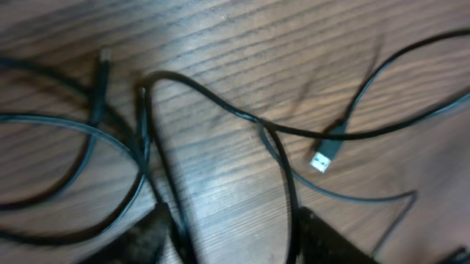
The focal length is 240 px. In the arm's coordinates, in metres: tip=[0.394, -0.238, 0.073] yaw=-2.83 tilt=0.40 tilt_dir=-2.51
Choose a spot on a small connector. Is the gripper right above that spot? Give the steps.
Small connector: pixel (327, 147)
Where the gripper would land: (192, 146)
Gap right in the picture ≈ 0.111 m
Gap up in the picture ≈ -0.013 m
Picture right, in the arm's axes = (cos(yaw), sin(yaw)) = (cos(-2.83), sin(-2.83)) = (-0.952, -0.307)
Picture up, in the arm's axes = (-sin(yaw), cos(yaw)) = (0.307, -0.952)
Move = gap right × picture right + gap up × picture up = 0.111 × (-0.952, -0.307) + (-0.013) × (0.307, -0.952) = (-0.110, -0.022) m
Goal = tip + move = (0.394, -0.238) + (-0.110, -0.022) = (0.284, -0.260) m
Distance to move = √((-0.110)² + (-0.022)²) = 0.112 m
Lined up (within 0.02 m)? 0.112 ≥ 0.02, so no
